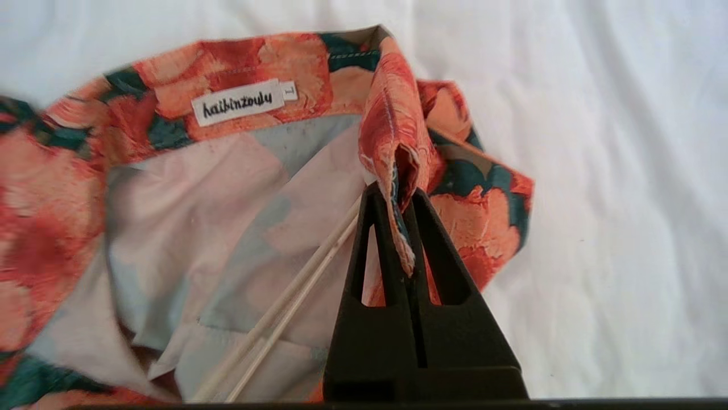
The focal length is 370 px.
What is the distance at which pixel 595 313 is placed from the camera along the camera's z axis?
0.254m

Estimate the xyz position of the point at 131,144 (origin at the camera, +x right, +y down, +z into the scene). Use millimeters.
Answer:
(-128, -34, 198)

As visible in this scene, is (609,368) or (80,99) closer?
(80,99)

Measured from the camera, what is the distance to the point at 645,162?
245mm

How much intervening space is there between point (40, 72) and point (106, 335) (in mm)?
146

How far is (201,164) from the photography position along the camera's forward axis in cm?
20.7

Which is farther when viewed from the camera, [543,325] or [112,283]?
[543,325]

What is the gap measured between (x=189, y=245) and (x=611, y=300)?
0.914 ft

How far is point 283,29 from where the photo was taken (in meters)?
0.220

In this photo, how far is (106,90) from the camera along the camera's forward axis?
0.178 meters

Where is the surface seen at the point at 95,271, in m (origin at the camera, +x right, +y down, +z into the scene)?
(-0.144, 0.035, 0.192)

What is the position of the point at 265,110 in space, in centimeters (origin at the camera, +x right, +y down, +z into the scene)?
(-5.5, -5.2, 19.9)

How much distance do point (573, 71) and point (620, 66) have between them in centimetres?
3.4

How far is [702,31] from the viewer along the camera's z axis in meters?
0.249

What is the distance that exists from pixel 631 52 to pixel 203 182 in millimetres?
284

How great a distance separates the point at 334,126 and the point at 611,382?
0.266m

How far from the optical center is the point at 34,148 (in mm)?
172

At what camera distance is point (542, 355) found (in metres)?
0.252

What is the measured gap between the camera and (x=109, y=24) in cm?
20.4

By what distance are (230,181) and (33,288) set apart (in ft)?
0.345

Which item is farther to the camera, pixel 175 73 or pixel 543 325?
pixel 543 325
